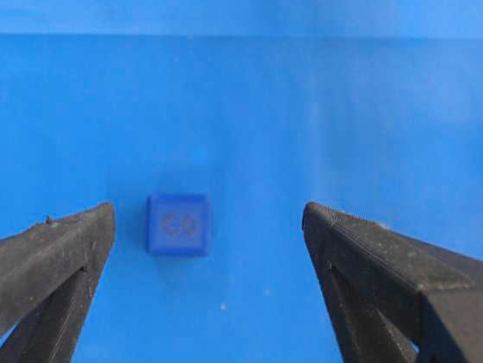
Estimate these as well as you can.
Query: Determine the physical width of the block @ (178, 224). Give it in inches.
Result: 1.5 inches.
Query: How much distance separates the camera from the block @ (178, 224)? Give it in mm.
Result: 334 millimetres.
